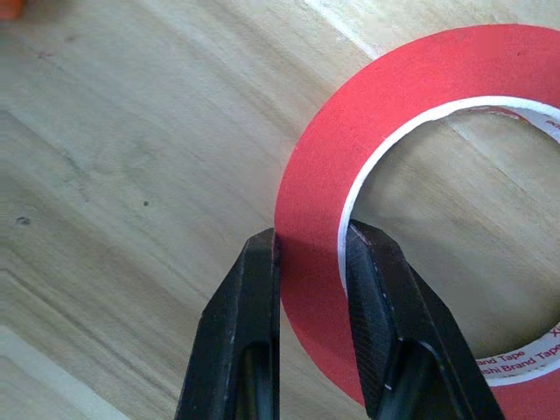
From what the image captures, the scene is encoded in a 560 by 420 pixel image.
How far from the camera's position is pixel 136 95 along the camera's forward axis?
0.343 ft

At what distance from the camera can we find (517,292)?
10.6 centimetres

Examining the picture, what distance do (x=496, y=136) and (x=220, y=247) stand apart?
0.295 feet

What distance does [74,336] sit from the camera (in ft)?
0.391

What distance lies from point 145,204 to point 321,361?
0.072 meters

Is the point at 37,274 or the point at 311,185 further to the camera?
the point at 37,274

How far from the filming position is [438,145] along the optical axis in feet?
0.332

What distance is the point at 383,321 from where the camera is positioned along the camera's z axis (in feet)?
0.210

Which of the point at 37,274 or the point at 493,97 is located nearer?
the point at 493,97

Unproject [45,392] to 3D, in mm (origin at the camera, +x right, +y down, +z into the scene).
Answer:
(-85, 67, 125)

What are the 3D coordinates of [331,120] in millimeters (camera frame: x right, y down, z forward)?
(14, -23, 90)

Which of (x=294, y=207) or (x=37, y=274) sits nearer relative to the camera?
(x=294, y=207)

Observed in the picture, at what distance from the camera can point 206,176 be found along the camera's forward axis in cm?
10.8

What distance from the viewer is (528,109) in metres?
0.088

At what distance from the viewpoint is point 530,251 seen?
0.105 meters

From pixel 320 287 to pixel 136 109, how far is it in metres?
0.076

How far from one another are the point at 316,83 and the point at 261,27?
2.3cm

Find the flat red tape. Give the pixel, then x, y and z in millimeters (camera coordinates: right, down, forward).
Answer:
(349,131), at (19, -20, 90)
